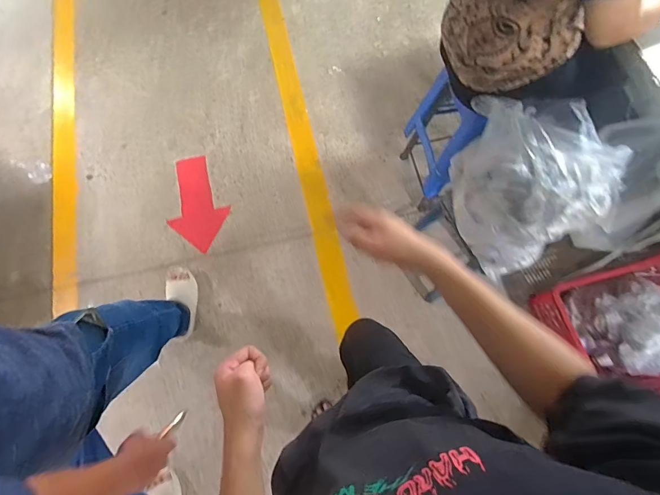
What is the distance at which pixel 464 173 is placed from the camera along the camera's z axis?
1.02 m

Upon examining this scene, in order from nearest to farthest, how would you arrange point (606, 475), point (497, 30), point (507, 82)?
point (606, 475)
point (497, 30)
point (507, 82)

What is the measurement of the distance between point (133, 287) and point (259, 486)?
1.36 metres

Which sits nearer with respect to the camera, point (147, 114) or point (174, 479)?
point (174, 479)

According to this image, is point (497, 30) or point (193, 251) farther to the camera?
point (193, 251)

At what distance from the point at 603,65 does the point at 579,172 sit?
0.28m

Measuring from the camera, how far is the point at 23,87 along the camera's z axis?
195.5 centimetres

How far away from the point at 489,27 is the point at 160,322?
111.7cm

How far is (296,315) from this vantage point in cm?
153.3

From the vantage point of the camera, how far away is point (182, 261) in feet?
5.31

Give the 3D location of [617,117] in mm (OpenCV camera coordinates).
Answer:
(702, -319, 969)

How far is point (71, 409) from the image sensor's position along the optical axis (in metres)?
0.52

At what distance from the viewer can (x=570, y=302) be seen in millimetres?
1622

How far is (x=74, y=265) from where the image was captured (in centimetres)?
159.4

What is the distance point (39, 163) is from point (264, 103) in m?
1.15

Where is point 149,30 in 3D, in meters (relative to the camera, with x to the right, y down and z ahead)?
(-1.001, -1.197, 2.036)

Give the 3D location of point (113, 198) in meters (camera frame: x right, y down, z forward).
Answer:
(-1.012, -0.225, 1.709)

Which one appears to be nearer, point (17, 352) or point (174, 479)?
point (17, 352)

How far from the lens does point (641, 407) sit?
36.5 cm

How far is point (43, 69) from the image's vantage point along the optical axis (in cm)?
201.0

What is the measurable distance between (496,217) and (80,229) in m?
1.71

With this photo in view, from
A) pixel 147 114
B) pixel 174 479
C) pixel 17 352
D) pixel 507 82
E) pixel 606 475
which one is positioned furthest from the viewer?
pixel 147 114

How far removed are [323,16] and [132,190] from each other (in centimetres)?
144.3
